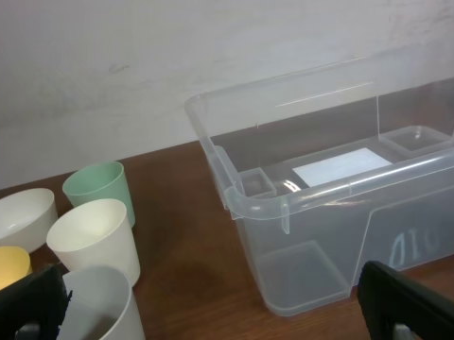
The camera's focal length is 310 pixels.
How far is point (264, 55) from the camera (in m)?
0.58
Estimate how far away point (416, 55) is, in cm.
44.4
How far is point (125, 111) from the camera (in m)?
0.57
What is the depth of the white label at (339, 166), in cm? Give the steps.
True size ≈ 12.5 cm
Endpoints: (300, 178), (379, 155)
Apparent size = √((379 - 300)² + (178 - 155)²) = 82 px
Distance = focal length × true size / apparent size = 310 × 12.5 / 82 = 47.3 cm
